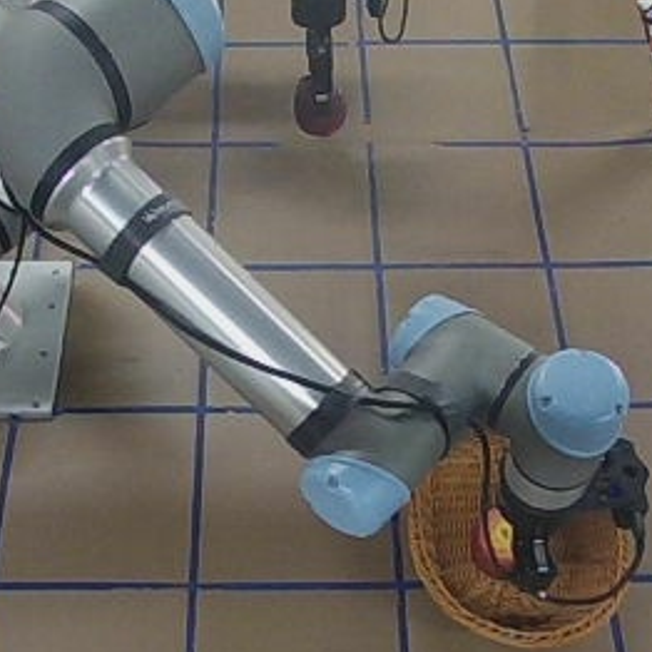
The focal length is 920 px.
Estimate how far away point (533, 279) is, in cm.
128.8
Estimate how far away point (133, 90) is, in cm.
72.0
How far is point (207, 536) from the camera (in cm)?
109.5
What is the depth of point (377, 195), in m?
1.371
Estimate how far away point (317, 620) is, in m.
1.043
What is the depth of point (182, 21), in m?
0.733
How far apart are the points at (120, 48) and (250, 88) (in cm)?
83.8
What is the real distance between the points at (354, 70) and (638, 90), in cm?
45.8
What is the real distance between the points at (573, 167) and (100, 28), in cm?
91.1
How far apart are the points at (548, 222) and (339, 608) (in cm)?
67.2
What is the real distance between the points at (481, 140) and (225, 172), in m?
0.403
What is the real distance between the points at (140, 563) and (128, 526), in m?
0.053
